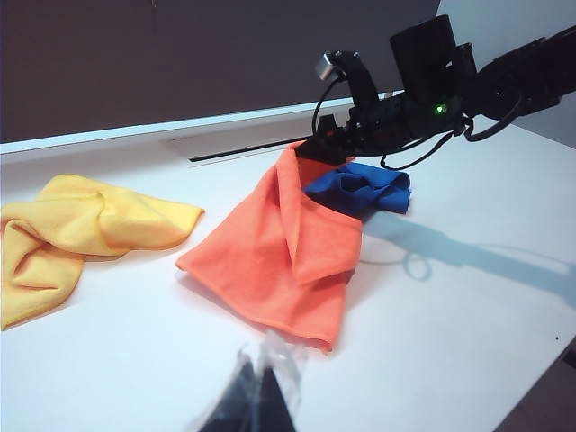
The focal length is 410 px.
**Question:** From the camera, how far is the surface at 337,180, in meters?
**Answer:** About 0.608 meters

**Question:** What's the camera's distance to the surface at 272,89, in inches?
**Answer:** About 34.7 inches

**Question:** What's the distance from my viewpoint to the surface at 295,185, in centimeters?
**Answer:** About 48.0 centimeters

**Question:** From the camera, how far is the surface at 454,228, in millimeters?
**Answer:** About 634 millimeters

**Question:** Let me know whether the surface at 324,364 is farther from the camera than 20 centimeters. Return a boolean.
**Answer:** True

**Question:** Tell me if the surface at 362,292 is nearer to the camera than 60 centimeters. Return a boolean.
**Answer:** True

